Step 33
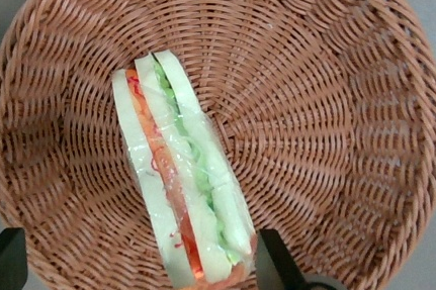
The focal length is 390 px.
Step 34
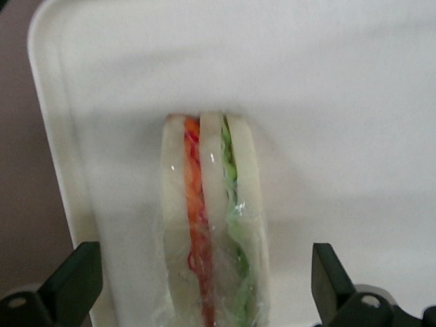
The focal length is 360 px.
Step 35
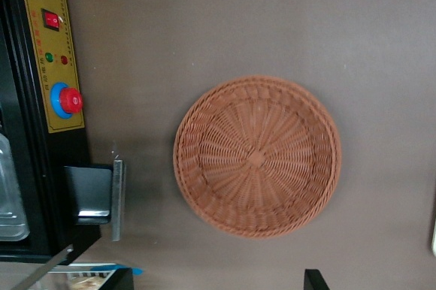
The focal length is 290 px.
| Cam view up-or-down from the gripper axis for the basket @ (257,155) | up |
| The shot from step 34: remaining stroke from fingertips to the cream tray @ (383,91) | 4.8 centimetres |
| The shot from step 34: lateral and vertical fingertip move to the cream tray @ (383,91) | 9.4 centimetres to the right; 6.8 centimetres up |
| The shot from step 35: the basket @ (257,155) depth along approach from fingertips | 39.4 centimetres |
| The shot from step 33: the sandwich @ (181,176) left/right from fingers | 1.7 centimetres to the right |
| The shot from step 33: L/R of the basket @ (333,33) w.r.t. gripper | right |
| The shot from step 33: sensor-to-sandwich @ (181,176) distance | 21.2 centimetres |
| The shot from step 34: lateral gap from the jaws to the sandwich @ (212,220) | 0.1 centimetres to the right |
